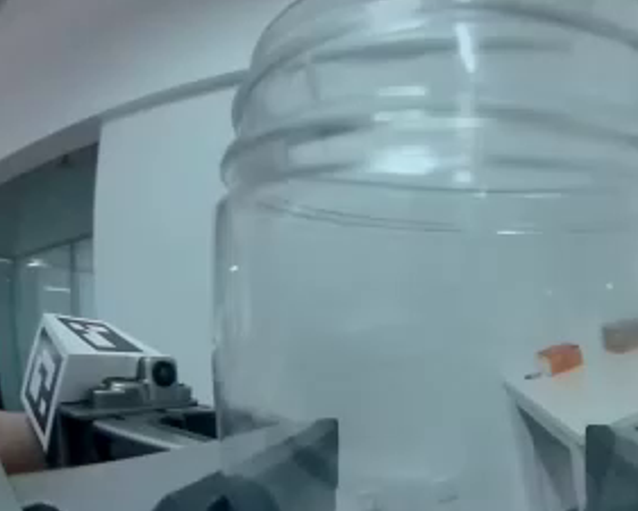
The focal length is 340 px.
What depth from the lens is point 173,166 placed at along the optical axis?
1426 mm

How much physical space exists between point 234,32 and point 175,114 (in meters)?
0.434

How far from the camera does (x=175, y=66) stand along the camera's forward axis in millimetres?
1512

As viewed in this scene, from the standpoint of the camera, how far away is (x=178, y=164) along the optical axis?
1.419 m

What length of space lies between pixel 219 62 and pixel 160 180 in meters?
0.544

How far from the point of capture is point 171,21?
157.0cm

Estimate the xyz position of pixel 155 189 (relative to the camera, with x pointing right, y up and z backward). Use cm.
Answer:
(-67.2, 25.6, -144.7)

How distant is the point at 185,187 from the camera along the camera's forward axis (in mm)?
1397

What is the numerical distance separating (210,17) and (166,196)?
85.3cm

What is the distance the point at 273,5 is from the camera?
4.670ft

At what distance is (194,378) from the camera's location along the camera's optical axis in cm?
134.9

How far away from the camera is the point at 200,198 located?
1.367 metres

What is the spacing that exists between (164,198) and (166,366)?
4.260 feet

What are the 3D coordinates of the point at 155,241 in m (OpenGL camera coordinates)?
(-0.652, 0.050, -1.427)
